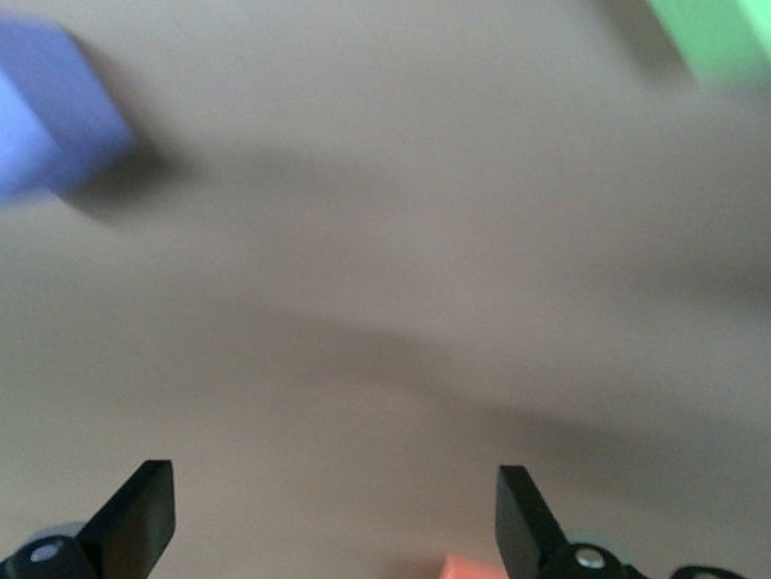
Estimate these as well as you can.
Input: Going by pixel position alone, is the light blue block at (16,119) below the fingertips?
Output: no
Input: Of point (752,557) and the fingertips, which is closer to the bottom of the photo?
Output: point (752,557)
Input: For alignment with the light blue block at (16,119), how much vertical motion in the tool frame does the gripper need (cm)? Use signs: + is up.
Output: +12.2
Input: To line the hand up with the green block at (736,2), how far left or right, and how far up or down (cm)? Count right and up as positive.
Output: [+12.3, +14.9]
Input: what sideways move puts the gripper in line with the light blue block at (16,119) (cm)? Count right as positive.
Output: -12.7
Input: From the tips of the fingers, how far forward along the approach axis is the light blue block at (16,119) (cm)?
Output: 5.7
